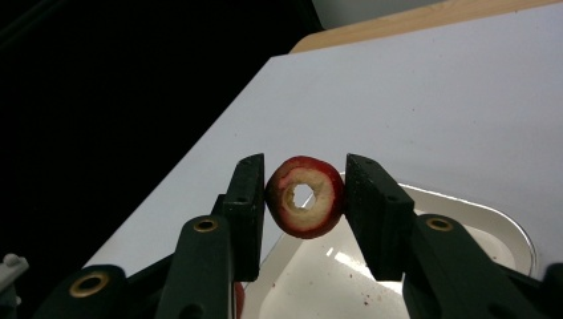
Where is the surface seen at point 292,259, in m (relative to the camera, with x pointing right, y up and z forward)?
(0.010, -0.083, 0.238)

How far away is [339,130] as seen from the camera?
31.6 cm

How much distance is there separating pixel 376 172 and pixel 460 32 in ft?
1.01

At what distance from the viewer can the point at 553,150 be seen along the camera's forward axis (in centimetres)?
18.1

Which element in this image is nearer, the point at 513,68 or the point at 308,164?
the point at 308,164

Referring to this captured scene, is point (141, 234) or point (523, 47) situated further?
point (141, 234)

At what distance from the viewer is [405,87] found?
30.0cm

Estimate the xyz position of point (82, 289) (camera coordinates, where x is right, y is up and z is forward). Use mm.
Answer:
(-38, -25, 54)

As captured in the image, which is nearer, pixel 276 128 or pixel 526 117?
pixel 526 117

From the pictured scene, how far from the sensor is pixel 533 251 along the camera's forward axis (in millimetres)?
139

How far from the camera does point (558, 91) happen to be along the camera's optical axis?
8.04 inches

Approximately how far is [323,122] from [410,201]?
28.0 centimetres

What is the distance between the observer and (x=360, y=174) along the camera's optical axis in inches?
3.39

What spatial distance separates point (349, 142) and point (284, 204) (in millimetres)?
222

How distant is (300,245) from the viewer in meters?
0.24

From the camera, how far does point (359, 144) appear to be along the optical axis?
284 millimetres

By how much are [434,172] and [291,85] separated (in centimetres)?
29.0

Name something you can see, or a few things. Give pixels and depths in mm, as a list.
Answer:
- tray (478,225): 172 mm
